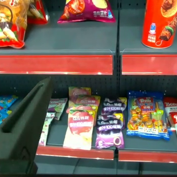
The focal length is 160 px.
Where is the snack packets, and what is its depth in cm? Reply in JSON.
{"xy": [109, 123], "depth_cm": 67.4}
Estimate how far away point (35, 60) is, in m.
0.339
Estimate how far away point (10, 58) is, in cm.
34.5
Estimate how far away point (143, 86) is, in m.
0.762
